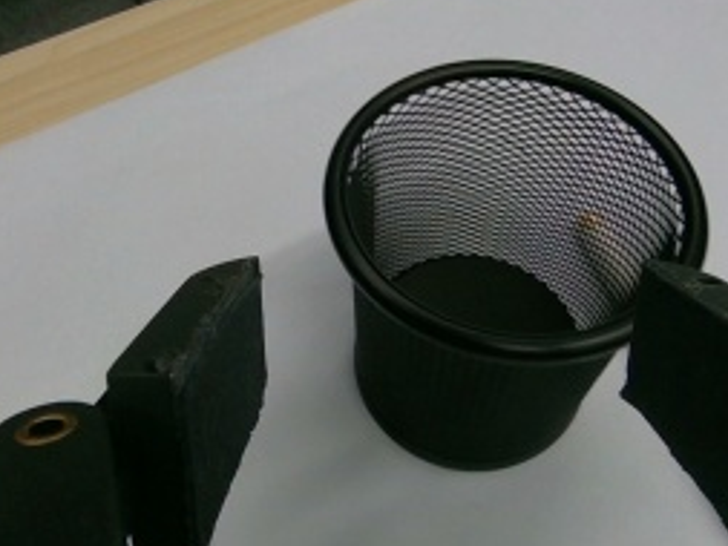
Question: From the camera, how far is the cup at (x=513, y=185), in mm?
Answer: 210

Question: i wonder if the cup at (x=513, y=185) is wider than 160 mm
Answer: Nope

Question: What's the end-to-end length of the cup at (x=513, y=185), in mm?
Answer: 118

